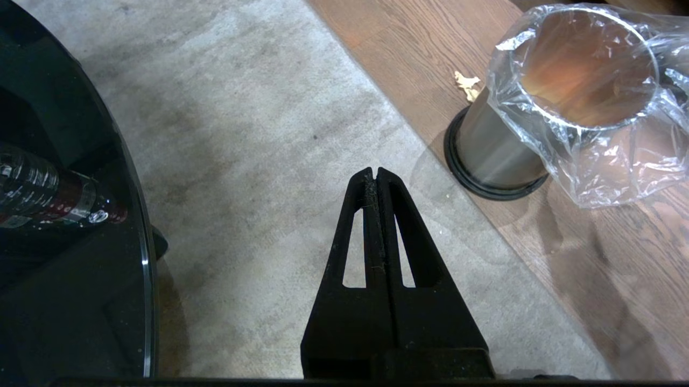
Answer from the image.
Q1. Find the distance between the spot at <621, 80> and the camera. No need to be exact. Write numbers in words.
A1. Twenty inches

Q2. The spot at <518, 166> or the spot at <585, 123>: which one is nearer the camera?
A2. The spot at <585, 123>

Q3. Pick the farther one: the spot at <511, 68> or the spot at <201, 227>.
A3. The spot at <201, 227>

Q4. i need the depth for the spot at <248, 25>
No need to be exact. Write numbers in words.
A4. Thirty-four inches

